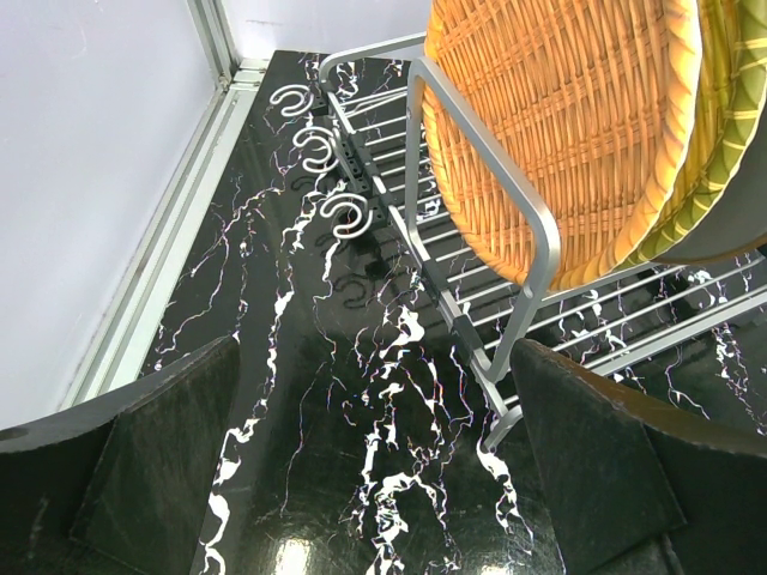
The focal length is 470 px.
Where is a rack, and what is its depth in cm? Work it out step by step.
Pixel: (396, 156)
Edge pixels: (318, 73), (553, 323)
Size in the image = sqrt((553 - 318)**2 + (323 - 73)**2) = 343 px
Physical size ~ 36.7 cm
Depth = focal length * physical size / size in the image = 470 * 36.7 / 343 = 50.3 cm
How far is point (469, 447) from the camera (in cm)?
38.6
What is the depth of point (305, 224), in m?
0.502
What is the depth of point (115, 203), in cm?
49.3
